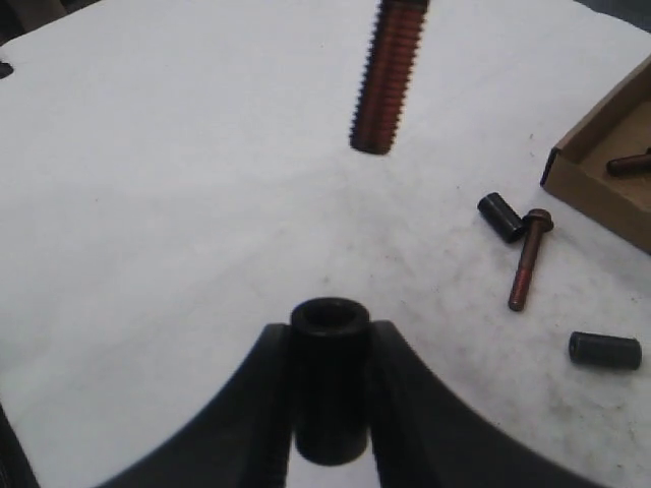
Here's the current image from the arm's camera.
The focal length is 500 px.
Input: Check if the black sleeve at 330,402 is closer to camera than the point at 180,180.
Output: yes
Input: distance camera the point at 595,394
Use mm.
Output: 288 mm
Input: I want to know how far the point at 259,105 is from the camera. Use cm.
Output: 46.1 cm
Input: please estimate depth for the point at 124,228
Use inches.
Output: 15.4 in
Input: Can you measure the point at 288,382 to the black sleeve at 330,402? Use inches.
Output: 0.4 in
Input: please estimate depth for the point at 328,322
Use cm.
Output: 11.6 cm
